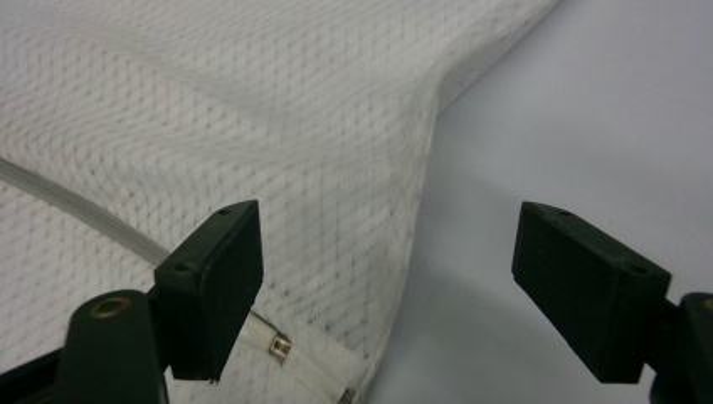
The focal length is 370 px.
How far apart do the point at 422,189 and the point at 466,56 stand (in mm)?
65

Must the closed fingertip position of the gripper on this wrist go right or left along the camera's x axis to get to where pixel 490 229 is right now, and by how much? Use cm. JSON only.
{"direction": "right", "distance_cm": 4.5}

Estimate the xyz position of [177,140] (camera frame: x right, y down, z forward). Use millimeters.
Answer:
(-85, -29, 173)

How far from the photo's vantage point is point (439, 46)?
0.559ft

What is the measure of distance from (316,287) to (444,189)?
6.5cm

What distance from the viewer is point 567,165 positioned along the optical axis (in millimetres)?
149

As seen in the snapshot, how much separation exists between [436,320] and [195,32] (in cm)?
18.9

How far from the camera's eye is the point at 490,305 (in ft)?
0.458

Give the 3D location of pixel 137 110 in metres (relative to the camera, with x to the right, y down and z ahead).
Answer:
(-0.110, -0.046, 0.182)

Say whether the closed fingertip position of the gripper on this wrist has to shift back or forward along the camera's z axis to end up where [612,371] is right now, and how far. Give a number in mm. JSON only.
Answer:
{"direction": "back", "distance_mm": 44}

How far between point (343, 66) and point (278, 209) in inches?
3.03

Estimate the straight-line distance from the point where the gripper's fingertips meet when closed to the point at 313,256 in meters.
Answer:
0.041

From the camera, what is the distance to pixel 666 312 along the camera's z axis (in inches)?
2.57

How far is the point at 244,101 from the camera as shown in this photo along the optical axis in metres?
0.178

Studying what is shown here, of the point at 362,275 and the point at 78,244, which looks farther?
the point at 78,244

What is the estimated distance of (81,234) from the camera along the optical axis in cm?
16.9

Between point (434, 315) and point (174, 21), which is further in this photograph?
point (174, 21)

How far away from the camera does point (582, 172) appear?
14.8cm

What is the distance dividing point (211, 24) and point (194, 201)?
10.2 cm

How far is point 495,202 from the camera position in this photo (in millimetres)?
149

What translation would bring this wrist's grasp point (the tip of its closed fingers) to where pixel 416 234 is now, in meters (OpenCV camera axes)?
(0.016, 0.007, 0.037)

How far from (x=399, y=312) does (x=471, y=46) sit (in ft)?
0.395

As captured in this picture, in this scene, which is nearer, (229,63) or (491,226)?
(491,226)

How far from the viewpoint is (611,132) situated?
150mm

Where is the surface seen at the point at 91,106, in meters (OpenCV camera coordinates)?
(-0.135, -0.049, 0.186)
